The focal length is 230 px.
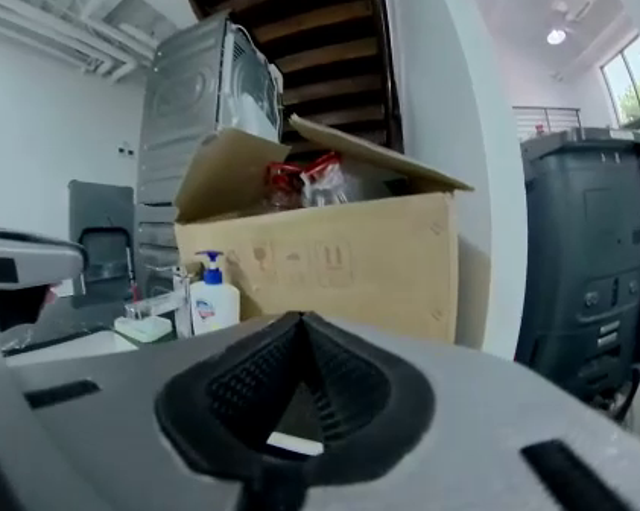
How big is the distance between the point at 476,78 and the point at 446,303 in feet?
1.748

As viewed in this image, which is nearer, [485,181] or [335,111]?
[485,181]

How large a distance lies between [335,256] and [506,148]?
1.594 feet

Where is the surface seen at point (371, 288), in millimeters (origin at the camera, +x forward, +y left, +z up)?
(332, -73, -47)

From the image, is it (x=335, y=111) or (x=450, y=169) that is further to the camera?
(x=335, y=111)

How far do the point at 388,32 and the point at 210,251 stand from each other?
201.6 cm

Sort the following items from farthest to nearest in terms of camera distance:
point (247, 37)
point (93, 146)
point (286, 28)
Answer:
point (93, 146), point (286, 28), point (247, 37)

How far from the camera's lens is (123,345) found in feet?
1.268

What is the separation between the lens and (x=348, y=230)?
313 mm

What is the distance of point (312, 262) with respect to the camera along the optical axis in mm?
344

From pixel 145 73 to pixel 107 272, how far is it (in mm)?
2283

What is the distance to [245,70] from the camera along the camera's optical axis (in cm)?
74.7

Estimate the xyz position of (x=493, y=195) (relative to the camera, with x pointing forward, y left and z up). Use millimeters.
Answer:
(452, -401, 117)

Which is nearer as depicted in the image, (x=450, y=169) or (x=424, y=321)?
(x=424, y=321)

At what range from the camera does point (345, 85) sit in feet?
4.866

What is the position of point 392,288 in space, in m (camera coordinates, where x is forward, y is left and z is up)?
(0.324, -0.102, -0.047)

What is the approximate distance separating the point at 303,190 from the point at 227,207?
9.48 inches

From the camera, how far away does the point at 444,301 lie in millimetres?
313

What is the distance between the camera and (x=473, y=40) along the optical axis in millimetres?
368

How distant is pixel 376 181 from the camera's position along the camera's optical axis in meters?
0.587

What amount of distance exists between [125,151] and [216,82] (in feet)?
6.712

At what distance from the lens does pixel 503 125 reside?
16.04 inches

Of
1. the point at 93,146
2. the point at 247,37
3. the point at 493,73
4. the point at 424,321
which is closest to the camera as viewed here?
the point at 424,321
